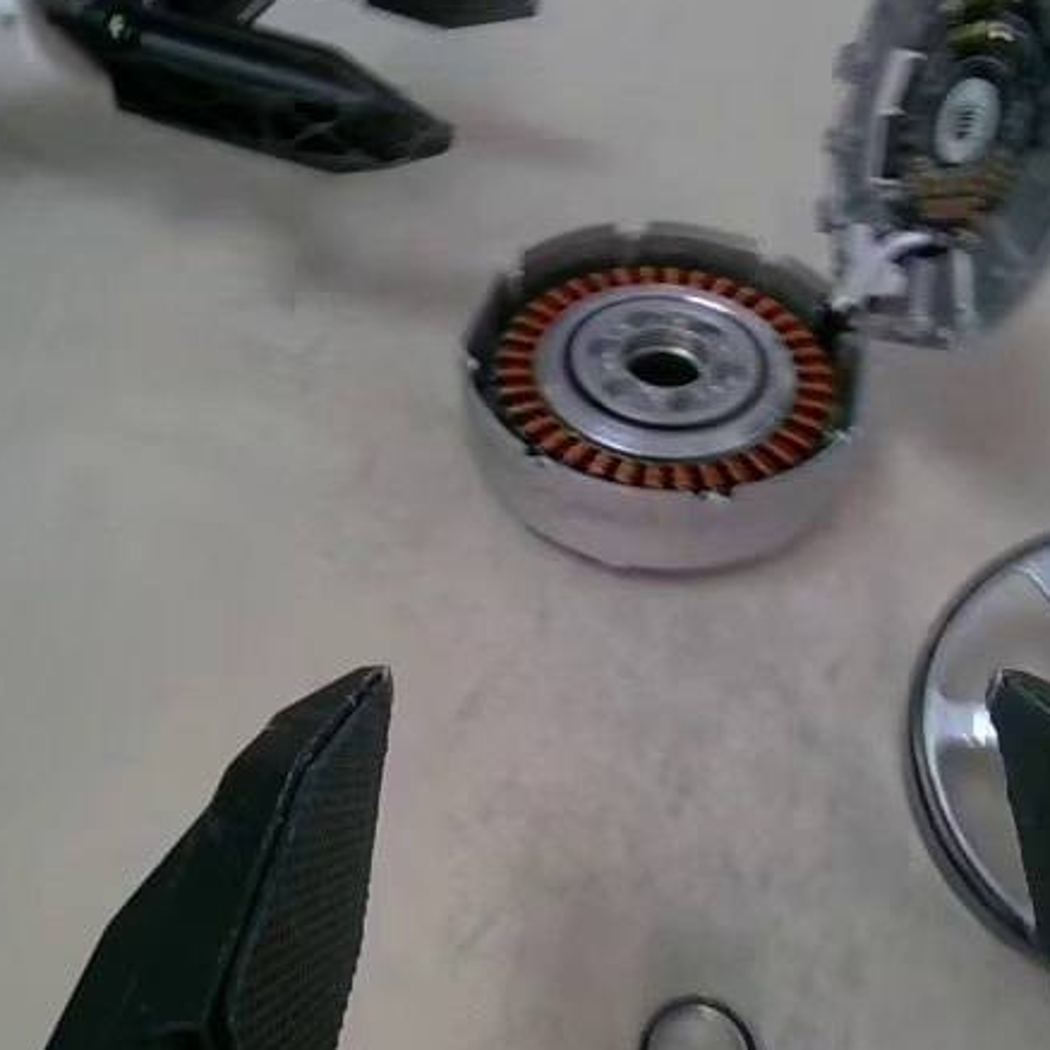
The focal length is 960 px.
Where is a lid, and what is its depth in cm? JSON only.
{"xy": [981, 99], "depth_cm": 17.1}
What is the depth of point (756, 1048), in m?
0.151
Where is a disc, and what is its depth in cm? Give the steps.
Position in the image: (662, 375)
Edge pixels: (468, 397), (854, 397)
Apparent size = 854 - 468 = 386 px
Physical size ~ 8.7 cm
Depth = focal length * physical size / apparent size = 960 * 8.7 / 386 = 21.6 cm
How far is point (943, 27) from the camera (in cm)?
17.2
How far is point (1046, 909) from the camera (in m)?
0.091
